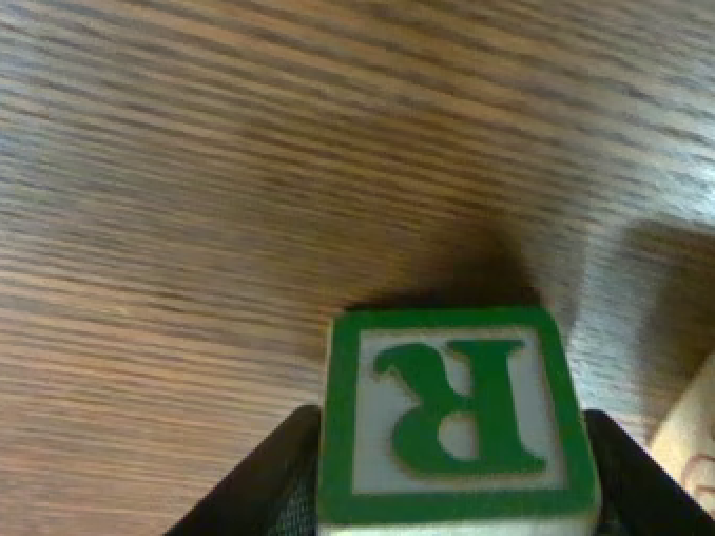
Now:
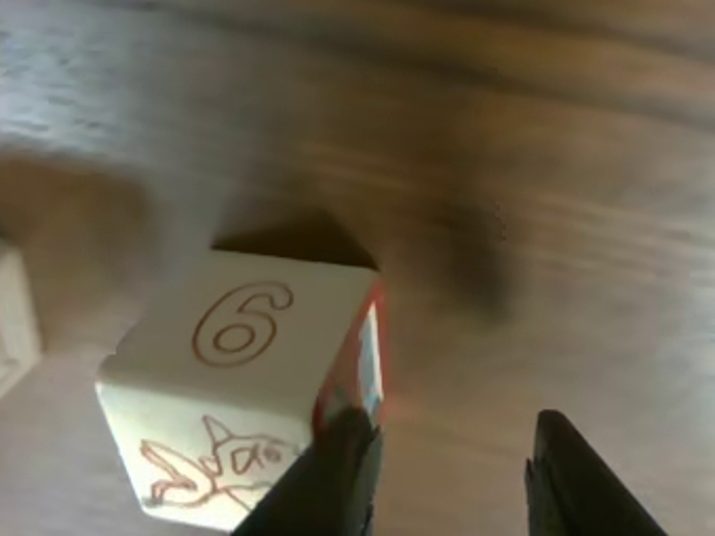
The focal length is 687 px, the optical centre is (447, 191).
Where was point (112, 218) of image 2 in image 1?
out of view
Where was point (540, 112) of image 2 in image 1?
out of view
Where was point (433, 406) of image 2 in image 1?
out of view
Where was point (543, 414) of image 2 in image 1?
on the gripper
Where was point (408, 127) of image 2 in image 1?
out of view
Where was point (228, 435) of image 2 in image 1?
out of view
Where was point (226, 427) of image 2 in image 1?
out of view
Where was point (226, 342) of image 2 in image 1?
out of view
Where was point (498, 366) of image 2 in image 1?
out of view
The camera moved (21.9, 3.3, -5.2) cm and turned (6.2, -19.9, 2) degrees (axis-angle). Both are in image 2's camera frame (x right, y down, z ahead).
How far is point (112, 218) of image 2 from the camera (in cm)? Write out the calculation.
Match in image 1: out of view, so can't triangulate
Depth ≈ 11.4 cm
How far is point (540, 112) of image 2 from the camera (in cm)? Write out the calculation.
Match in image 1: out of view, so can't triangulate
Depth ≈ 8.9 cm
